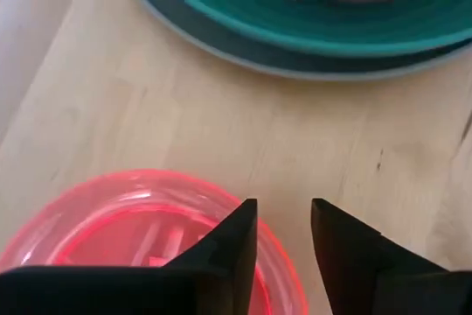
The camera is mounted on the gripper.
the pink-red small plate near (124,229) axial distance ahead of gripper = 0.03 meters
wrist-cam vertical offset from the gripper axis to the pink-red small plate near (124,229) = 0.03 meters down
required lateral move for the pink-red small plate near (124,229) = left
